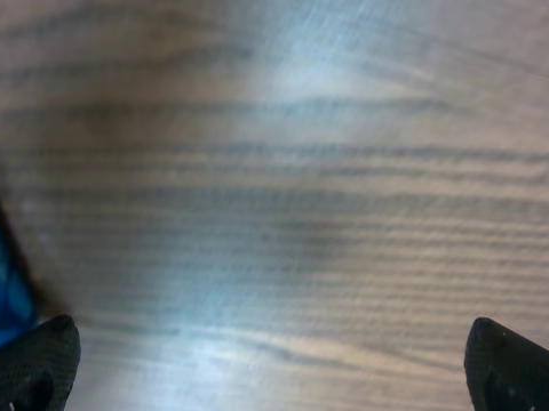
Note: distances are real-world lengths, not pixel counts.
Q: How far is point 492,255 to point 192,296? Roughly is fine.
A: 141 mm
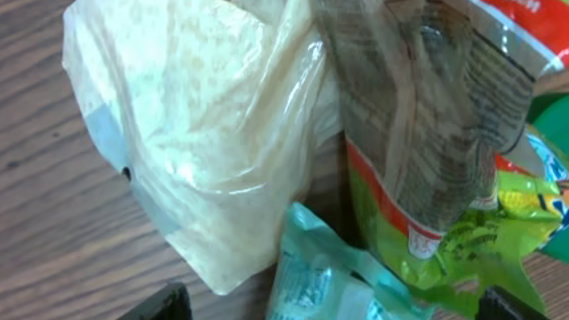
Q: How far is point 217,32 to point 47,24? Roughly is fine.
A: 96 mm
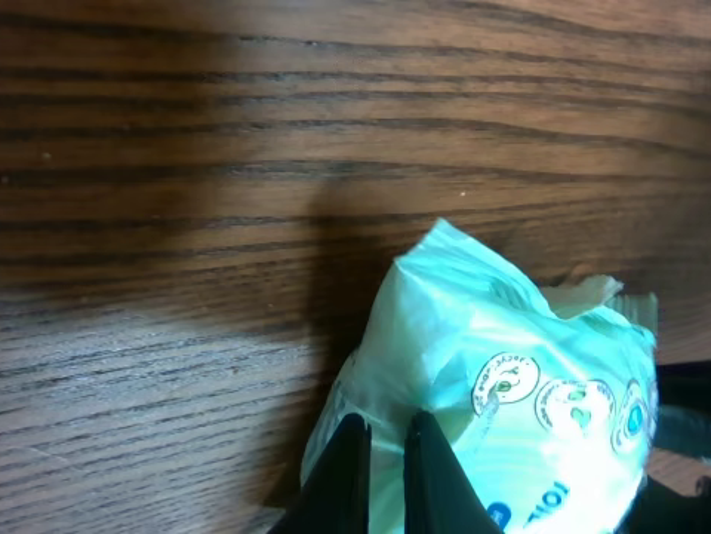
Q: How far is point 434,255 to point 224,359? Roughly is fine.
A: 49 mm
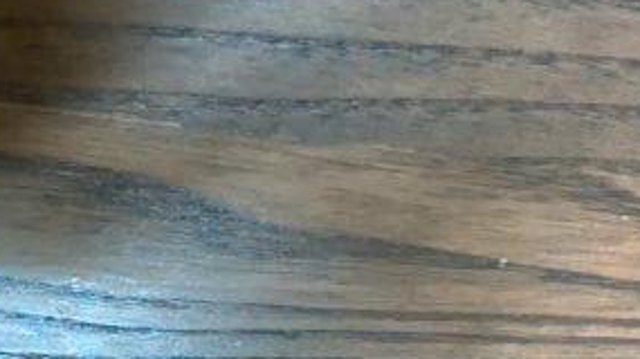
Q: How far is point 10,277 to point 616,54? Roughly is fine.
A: 79 mm
